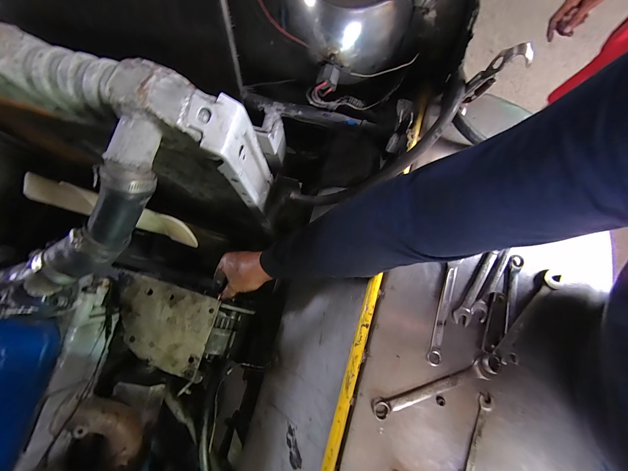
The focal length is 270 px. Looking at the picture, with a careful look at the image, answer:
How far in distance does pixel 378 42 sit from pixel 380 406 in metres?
0.494

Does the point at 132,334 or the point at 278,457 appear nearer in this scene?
the point at 278,457

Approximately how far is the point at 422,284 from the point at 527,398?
7.50 inches

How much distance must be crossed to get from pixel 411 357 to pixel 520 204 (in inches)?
9.78

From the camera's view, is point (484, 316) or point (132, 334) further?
point (132, 334)

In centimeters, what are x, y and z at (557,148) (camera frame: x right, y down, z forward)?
(15.5, -5.6, 17.2)

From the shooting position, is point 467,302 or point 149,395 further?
point 149,395

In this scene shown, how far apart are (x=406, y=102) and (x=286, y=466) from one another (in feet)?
1.912

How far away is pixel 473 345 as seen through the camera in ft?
1.179

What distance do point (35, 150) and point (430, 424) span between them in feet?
3.343

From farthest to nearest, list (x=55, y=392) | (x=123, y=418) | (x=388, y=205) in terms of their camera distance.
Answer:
(x=123, y=418) > (x=55, y=392) > (x=388, y=205)

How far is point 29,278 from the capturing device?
0.358 meters

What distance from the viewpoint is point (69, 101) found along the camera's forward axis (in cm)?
32.8

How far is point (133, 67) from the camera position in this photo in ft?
1.001

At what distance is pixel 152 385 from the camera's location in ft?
1.668

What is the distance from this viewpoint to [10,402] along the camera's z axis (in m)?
0.374

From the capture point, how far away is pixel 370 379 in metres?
0.356

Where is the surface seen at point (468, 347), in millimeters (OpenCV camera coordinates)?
(205, 149, 360)

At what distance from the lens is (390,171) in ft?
1.315

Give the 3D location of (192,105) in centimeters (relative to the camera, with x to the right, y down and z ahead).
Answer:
(-14.6, -15.6, 32.4)

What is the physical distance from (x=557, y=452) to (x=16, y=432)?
737 mm

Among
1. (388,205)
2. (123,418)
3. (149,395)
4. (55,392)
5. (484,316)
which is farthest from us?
(149,395)

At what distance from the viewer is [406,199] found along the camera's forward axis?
0.888 ft
